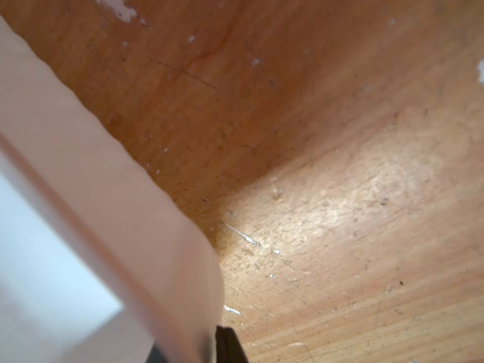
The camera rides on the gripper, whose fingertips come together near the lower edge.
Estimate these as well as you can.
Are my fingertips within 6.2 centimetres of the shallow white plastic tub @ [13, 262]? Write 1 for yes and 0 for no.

0

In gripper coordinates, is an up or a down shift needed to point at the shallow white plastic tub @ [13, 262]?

down

